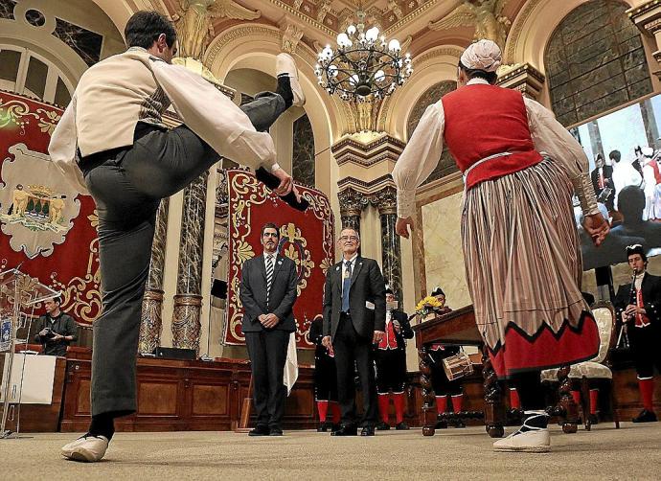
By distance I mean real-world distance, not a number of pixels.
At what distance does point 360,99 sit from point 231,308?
321cm

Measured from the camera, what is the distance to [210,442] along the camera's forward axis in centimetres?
300

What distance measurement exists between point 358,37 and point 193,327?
4199mm

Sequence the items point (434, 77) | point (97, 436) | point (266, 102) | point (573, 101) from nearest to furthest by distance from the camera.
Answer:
point (97, 436) < point (266, 102) < point (573, 101) < point (434, 77)

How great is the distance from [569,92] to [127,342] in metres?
7.57

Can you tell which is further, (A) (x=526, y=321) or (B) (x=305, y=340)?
(B) (x=305, y=340)

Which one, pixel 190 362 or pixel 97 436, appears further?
pixel 190 362

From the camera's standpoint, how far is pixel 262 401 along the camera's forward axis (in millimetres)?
4016

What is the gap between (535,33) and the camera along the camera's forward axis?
795cm

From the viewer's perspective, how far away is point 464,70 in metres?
2.24

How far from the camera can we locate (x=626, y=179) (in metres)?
6.53

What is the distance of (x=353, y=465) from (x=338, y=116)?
8.63m

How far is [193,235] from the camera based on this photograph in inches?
287

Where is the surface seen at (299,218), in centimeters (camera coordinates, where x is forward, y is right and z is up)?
(852, -48, 33)

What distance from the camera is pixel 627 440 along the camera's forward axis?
2246mm

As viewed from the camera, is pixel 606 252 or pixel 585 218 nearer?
pixel 585 218

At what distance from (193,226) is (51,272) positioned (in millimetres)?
1831

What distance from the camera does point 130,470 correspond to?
4.07 ft

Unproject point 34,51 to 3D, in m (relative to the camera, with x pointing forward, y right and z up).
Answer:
(8.04, -4.33, 2.77)

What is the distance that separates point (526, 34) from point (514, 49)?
0.25 metres

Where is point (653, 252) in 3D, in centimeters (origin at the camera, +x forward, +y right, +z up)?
(617, 363, -13)

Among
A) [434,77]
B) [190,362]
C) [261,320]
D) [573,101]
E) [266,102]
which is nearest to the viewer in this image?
[266,102]

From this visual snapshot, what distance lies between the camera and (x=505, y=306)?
185 cm
